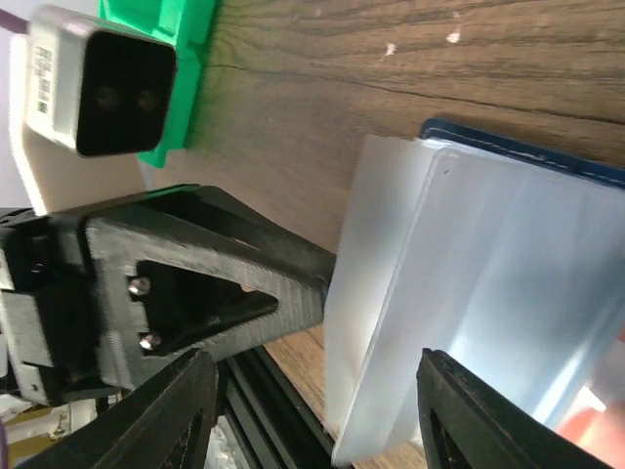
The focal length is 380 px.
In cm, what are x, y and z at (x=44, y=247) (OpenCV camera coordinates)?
(-8.9, 0.4, 12.7)

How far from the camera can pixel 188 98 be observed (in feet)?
1.270

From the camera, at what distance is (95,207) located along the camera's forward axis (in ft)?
0.441

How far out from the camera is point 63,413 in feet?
3.775

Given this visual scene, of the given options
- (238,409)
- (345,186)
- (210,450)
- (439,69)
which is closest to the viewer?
(439,69)

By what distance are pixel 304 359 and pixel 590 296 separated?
163 millimetres

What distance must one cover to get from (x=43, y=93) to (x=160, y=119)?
0.132 ft

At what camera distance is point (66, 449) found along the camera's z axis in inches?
2.03

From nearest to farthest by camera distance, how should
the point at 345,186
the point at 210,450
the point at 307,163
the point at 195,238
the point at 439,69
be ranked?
1. the point at 195,238
2. the point at 439,69
3. the point at 345,186
4. the point at 307,163
5. the point at 210,450

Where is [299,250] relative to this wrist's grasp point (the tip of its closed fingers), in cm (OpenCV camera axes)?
(-0.6, -2.8, 5.0)

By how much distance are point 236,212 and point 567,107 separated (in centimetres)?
11.8

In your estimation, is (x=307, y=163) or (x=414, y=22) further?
(x=307, y=163)

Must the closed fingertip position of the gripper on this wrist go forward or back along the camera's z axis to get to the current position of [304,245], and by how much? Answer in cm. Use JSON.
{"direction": "forward", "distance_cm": 5.0}

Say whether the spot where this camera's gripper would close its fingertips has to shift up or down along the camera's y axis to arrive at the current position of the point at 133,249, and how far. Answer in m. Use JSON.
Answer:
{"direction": "up", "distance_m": 0.029}

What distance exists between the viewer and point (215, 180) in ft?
1.150

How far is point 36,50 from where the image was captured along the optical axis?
0.119 metres

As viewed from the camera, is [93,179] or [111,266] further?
[93,179]

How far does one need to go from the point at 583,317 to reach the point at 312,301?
7.5 centimetres

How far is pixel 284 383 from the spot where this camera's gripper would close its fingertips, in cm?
17.3

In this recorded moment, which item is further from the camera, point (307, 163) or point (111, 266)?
point (307, 163)

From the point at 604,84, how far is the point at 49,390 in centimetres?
19.6

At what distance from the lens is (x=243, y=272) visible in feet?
0.403

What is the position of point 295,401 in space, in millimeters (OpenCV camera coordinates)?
(-10, 107, 243)

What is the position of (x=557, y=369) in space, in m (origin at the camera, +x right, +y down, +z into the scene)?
(0.068, 0.037, 0.103)

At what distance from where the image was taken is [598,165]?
0.335 feet

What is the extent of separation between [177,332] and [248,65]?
217mm

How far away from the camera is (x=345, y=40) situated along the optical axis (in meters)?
0.192
